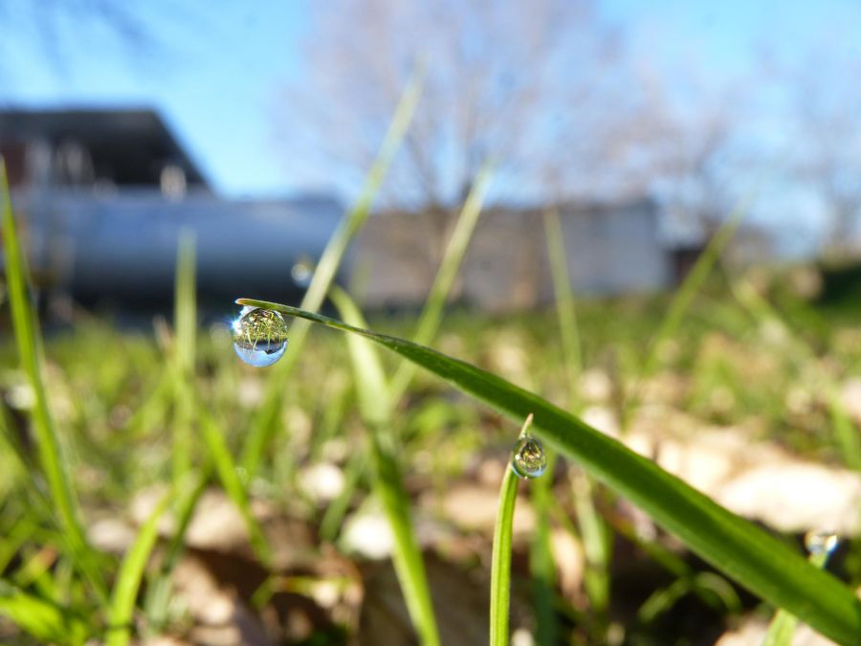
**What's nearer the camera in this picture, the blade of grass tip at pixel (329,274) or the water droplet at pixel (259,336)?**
water droplet

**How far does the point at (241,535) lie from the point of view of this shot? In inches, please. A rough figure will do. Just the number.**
4

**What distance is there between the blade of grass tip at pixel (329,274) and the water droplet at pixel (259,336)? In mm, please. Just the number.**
42

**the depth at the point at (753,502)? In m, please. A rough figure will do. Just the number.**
0.11

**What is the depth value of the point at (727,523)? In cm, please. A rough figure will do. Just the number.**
7

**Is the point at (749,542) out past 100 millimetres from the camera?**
no

